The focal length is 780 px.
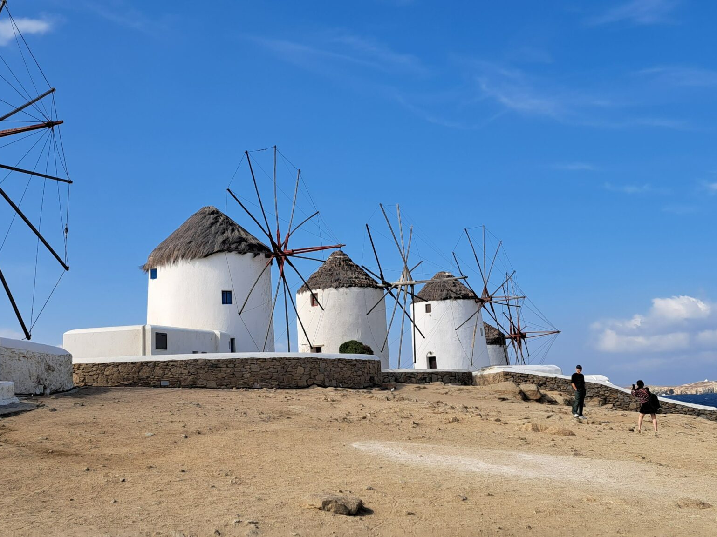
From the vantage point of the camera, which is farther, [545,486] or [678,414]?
[678,414]

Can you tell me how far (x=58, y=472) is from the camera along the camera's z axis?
7.92 metres

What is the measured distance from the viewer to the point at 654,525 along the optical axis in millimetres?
7056

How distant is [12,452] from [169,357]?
1151 cm

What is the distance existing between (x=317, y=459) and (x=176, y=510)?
2922 millimetres

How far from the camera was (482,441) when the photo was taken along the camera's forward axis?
38.3 feet

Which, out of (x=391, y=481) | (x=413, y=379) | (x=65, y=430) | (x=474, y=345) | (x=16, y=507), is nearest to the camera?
(x=16, y=507)

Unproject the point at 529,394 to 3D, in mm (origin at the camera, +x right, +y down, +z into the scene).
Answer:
(5188, 3877, 24401)

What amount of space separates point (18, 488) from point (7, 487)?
119mm

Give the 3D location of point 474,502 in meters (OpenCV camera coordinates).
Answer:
(1.08, 2.21, 7.49)

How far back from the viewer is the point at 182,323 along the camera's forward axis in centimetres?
2791

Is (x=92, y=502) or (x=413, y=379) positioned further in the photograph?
(x=413, y=379)

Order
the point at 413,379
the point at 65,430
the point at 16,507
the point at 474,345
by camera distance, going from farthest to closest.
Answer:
the point at 474,345, the point at 413,379, the point at 65,430, the point at 16,507

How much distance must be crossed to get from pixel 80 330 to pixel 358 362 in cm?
869

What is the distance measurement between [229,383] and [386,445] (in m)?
11.1

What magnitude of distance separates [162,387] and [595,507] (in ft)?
46.9

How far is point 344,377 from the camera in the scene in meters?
24.0

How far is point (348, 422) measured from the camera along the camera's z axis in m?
13.5

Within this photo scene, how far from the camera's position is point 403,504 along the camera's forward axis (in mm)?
7269

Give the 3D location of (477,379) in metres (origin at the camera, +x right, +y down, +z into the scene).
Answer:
(4.68, 4.42, 31.48)

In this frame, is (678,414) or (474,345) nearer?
(678,414)

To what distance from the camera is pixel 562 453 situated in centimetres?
1084

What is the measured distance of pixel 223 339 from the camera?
2743 centimetres
